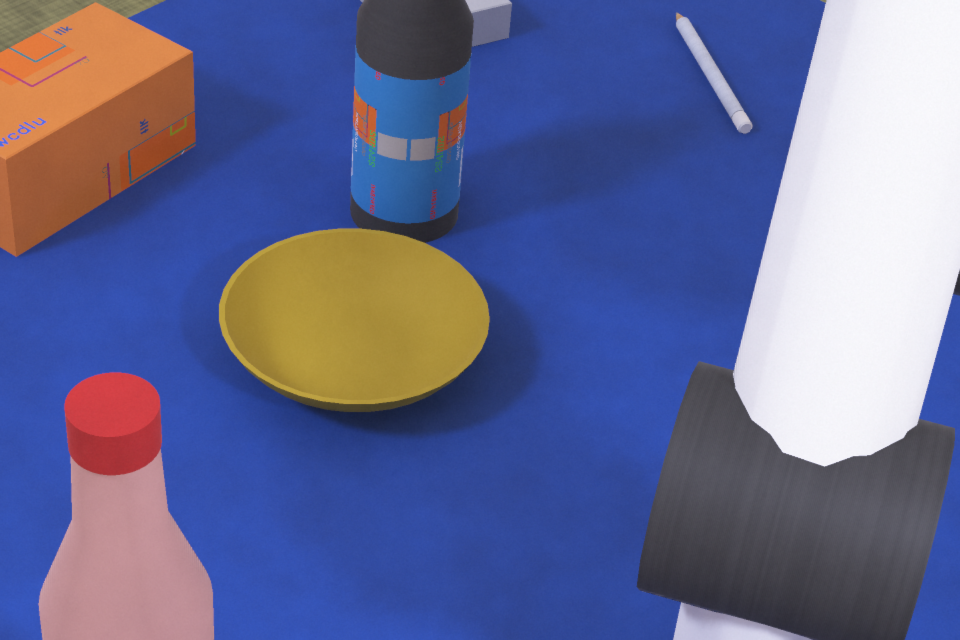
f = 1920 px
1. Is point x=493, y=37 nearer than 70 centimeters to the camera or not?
No.
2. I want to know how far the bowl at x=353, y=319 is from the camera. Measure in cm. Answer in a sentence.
I'd estimate 99.8 centimeters.
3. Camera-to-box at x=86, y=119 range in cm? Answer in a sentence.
It's 101.9 centimeters away.
